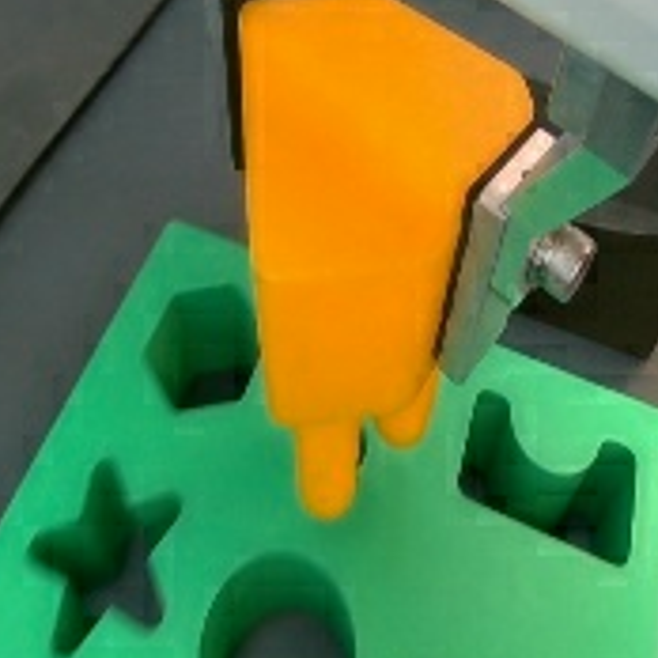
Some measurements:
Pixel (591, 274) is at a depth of 29 centimetres.
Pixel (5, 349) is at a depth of 32 centimetres.
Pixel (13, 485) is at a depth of 28 centimetres.
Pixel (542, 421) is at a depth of 23 centimetres.
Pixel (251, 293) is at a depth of 27 centimetres.
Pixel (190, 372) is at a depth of 30 centimetres.
